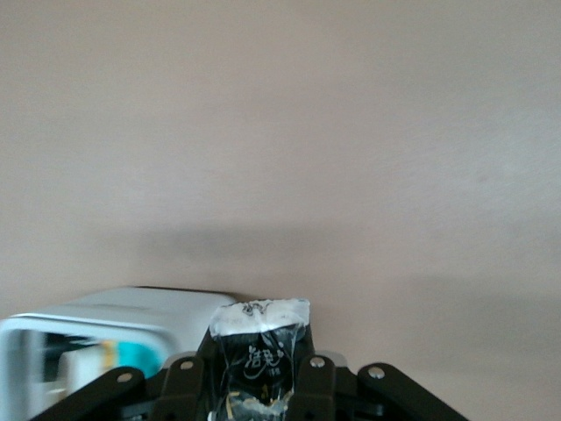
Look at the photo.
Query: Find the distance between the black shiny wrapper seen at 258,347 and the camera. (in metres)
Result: ~0.132 metres
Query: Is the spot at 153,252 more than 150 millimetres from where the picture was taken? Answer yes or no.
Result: yes
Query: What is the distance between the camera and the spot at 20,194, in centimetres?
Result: ~39.0 centimetres
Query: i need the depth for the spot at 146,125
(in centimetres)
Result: ~34.8 centimetres
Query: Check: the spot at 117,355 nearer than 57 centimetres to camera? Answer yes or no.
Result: yes
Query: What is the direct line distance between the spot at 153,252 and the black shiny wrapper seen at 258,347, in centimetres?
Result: ~24.7 centimetres
